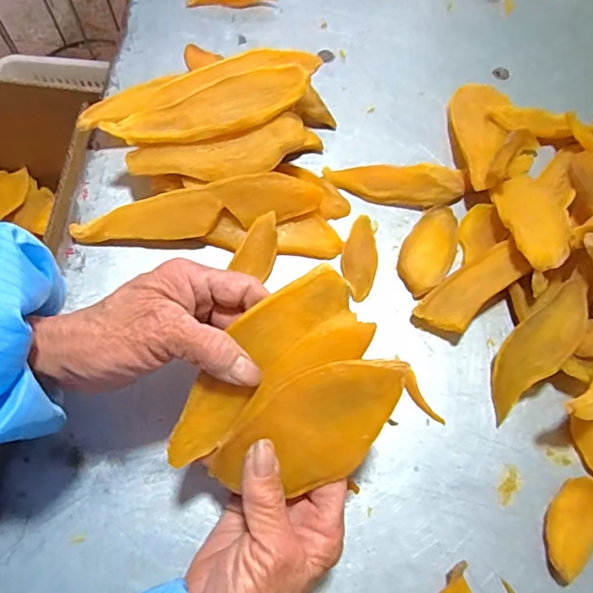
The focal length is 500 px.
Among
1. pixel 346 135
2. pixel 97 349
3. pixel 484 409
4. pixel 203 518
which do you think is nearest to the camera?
pixel 97 349

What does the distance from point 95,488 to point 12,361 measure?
137mm

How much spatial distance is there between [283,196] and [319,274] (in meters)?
0.132

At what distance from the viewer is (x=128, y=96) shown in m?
0.422

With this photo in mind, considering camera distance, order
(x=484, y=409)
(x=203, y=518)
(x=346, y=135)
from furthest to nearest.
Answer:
(x=346, y=135) > (x=484, y=409) > (x=203, y=518)

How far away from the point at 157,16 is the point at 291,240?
0.280m

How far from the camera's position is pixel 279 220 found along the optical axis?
0.393 meters

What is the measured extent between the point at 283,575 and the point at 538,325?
23.9 centimetres

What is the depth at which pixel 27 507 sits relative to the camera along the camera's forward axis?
32.2 centimetres

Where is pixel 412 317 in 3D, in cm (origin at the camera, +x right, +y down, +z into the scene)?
(8.9, 1.6, 38.0)

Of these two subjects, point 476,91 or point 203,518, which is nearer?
point 203,518

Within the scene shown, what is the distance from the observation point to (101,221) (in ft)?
1.251

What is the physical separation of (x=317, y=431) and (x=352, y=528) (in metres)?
0.098

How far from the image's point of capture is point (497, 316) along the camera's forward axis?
1.281 ft

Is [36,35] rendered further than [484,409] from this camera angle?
Yes

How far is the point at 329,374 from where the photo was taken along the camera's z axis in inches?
10.48

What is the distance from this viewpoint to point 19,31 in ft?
4.755

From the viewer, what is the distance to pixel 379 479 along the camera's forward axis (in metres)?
0.340

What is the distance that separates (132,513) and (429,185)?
1.074ft

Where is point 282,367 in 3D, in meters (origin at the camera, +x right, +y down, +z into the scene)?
(-0.008, 0.038, 0.272)

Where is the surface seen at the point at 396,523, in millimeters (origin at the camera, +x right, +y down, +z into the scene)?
(67, 151, 332)

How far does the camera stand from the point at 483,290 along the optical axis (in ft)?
1.226

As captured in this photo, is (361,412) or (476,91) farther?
(476,91)
